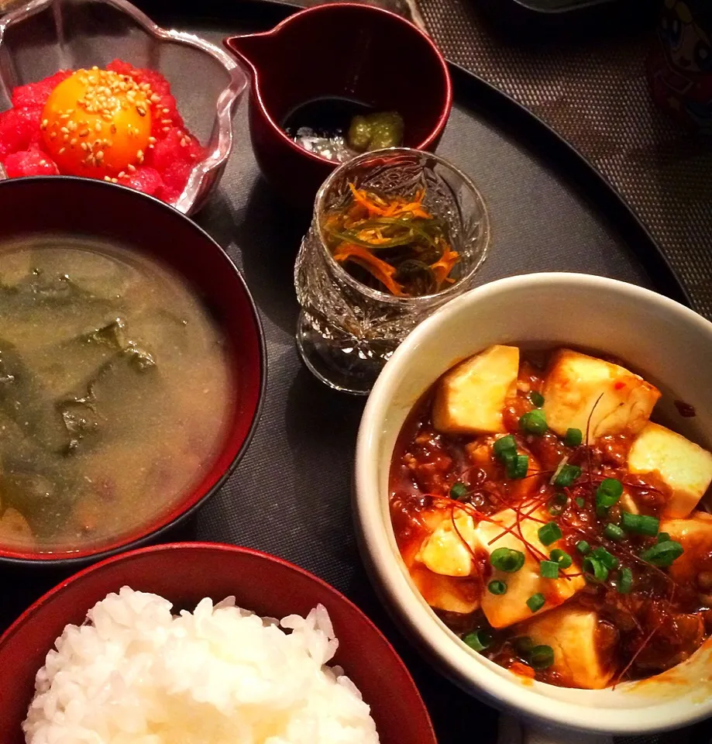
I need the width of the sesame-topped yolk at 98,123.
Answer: Somewhere near 38 mm.
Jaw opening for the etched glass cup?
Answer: It's about 49 mm across.
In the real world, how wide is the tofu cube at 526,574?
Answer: Somewhere near 26 mm.
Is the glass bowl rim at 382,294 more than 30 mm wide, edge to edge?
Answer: Yes.
